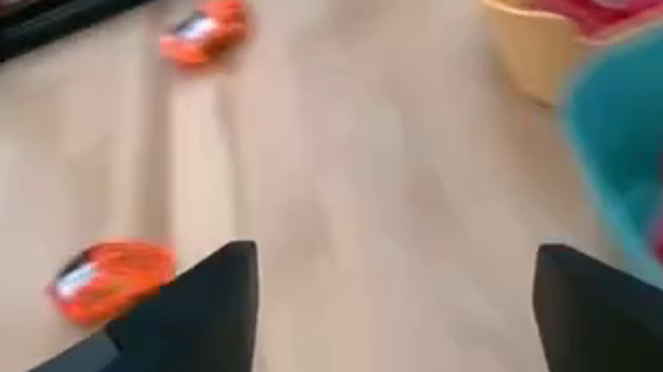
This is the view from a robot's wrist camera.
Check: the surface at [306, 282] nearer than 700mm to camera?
Yes
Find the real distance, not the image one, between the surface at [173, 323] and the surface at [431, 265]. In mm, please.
Just about 284mm.
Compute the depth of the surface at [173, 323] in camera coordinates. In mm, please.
It's 76mm away.
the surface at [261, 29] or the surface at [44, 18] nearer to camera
The surface at [261, 29], I think.
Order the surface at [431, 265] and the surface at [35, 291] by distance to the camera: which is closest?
Should be the surface at [431, 265].
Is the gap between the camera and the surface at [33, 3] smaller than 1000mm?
Yes
